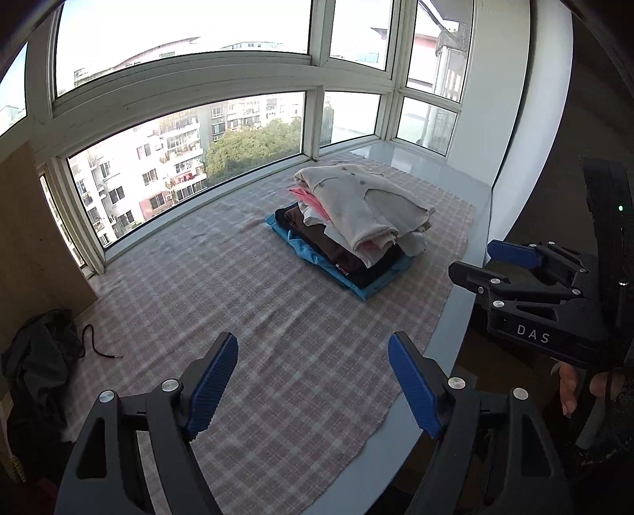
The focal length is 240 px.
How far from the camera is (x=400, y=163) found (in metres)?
1.058

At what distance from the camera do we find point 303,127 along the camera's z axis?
34.12 inches

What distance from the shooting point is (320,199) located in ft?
1.523

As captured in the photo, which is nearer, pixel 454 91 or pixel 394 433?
pixel 394 433

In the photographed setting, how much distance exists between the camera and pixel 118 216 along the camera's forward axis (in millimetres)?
480

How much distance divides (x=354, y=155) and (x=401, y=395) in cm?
103.3

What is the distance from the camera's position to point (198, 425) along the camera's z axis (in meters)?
0.070

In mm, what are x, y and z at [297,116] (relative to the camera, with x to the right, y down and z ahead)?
(-59, -595, 813)

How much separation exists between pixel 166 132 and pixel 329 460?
0.764 meters

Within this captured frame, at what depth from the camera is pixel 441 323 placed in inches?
17.03

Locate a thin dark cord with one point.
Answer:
(92, 341)

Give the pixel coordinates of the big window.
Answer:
[186,159]

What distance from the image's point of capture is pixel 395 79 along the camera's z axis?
106.0 centimetres

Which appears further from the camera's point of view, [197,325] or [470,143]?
[470,143]

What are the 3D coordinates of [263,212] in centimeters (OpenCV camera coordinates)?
(-13.4, -15.6, 64.2)

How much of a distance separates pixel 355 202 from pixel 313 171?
132mm

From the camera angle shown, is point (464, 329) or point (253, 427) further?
point (464, 329)

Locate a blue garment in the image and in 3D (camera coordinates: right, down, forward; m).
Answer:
(313, 254), at (0.000, -0.033, 0.487)

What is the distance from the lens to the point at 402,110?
4.007ft

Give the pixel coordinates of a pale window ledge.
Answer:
(459, 190)

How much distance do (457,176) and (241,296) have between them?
1.239 meters

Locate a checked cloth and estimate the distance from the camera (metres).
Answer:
[237,301], 0.438 metres
